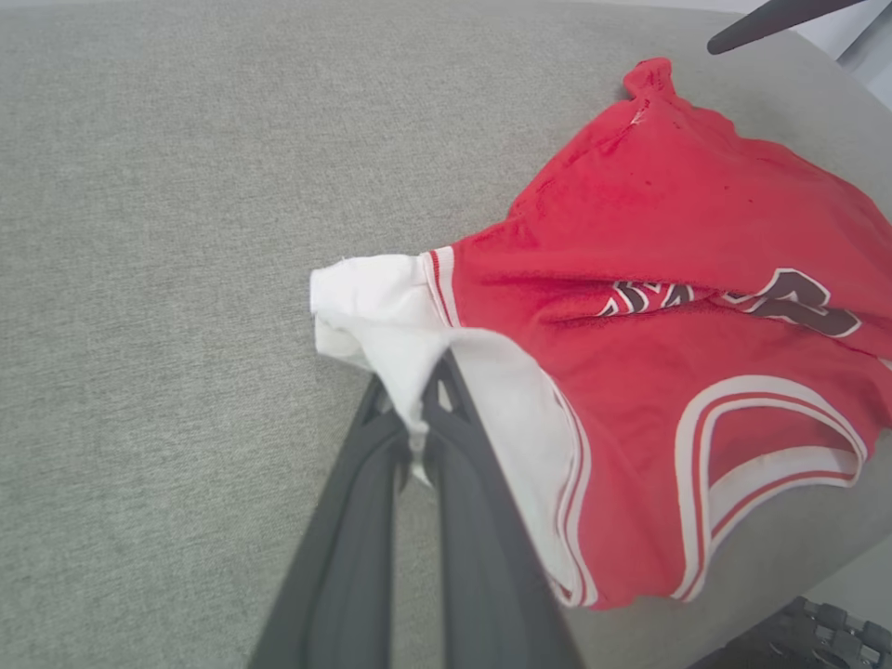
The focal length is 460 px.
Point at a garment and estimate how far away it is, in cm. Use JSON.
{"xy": [678, 242], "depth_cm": 26.0}
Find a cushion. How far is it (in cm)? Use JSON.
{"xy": [74, 278], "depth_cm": 20.6}
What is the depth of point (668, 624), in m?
0.21
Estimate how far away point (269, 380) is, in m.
0.20
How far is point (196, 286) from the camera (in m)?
0.21
